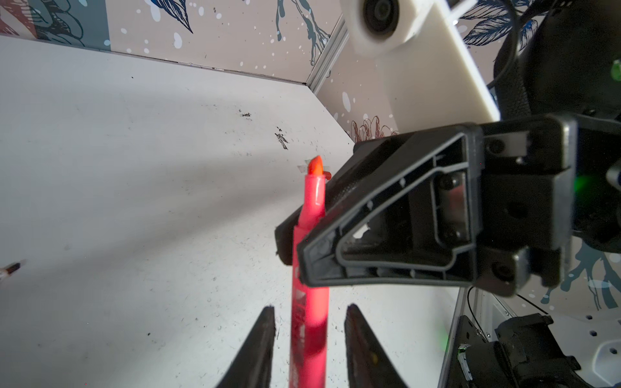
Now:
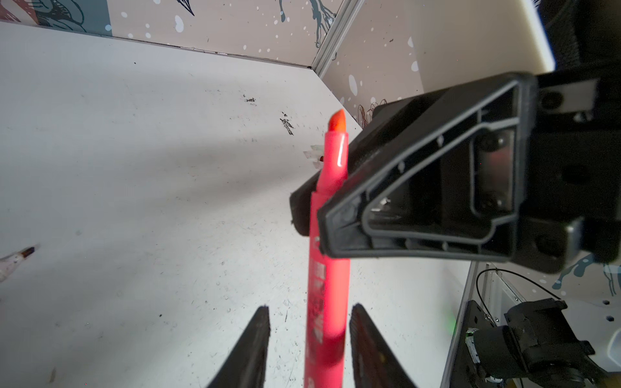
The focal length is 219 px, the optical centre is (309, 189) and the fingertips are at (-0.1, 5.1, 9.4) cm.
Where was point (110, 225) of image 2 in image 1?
[100, 239]
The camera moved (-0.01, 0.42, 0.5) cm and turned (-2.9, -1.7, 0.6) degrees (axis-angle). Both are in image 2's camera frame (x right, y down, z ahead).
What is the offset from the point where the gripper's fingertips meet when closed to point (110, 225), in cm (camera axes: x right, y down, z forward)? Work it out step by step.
In image 1: (100, 239)
Lens distortion: small
Corrected for the turn = (100, 239) rotated by (2.9, 1.7, -0.6) degrees = (115, 228)
Disparity in x = 115 - 110 = 5 px, too small to triangulate
Depth by eye ≈ 22.4 cm
Right of the camera ≈ -20.5 cm
Down from the camera ≈ 3.5 cm
From the fingertips = (right, down, depth) - fingertips = (-20.5, 3.5, 22.4) - (-0.1, 5.1, 9.4) = (-20.4, -1.6, 13.0) cm
Between the fingers? no
